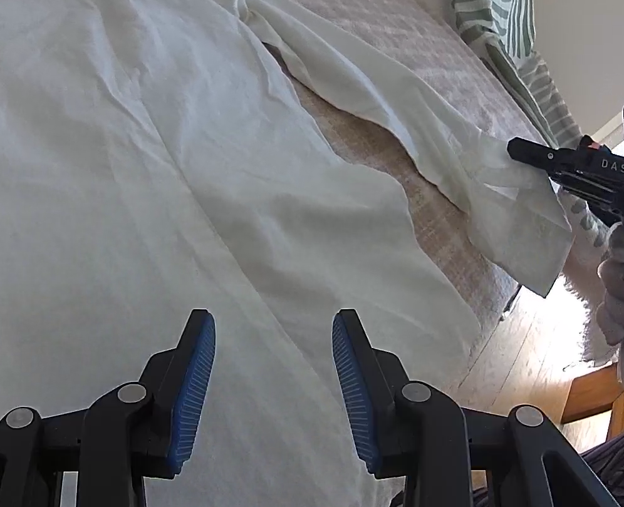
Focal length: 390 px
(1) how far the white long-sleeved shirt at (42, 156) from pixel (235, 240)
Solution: 9.4 centimeters
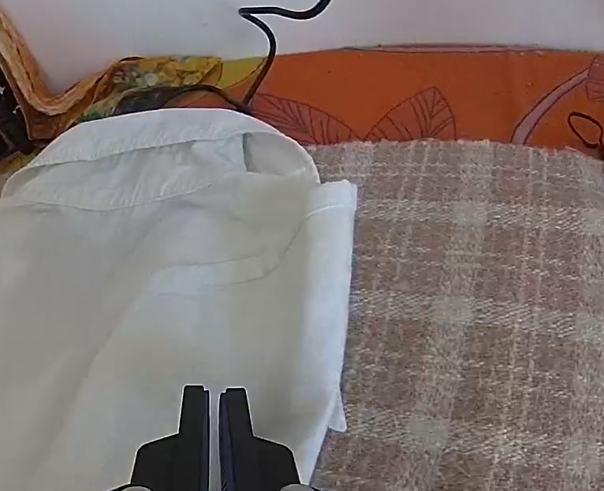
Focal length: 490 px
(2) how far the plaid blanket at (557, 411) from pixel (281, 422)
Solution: 7.9 centimeters
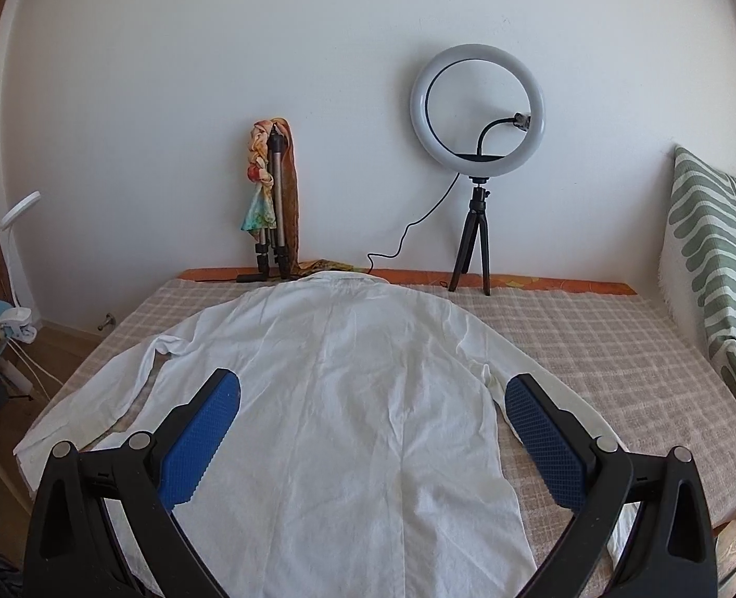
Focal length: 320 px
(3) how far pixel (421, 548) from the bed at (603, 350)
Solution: 41.6 centimeters
